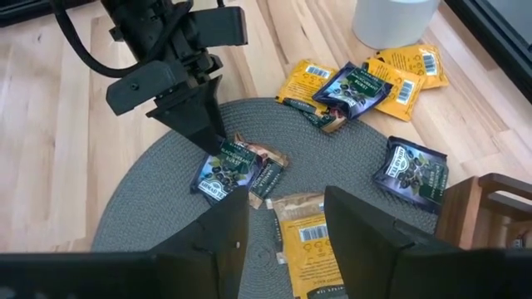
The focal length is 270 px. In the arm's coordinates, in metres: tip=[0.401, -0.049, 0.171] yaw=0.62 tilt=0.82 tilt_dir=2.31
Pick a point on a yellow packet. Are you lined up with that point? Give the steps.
Yellow packet: pixel (312, 245)
Going straight down, the gripper lands at: (297, 246)
Error right in the picture ≈ 0.014 m
Error up in the picture ≈ 0.001 m
Picture right, in the arm's axes = (cos(yaw), sin(yaw)) = (cos(0.62), sin(0.62)) = (0.814, 0.581)
Picture up, in the arm's axes = (-sin(yaw), cos(yaw)) = (-0.581, 0.814)
Move = error right * picture right + error up * picture up = 0.014 * (0.814, 0.581) + 0.001 * (-0.581, 0.814) = (0.011, 0.009) m
Target = tip + move = (0.401, -0.049) + (0.011, 0.009) = (0.412, -0.040) m
Distance to move = sqrt(0.011^2 + 0.009^2) = 0.014 m
Lined up (within 0.02 m)? 0.014 < 0.02, so yes
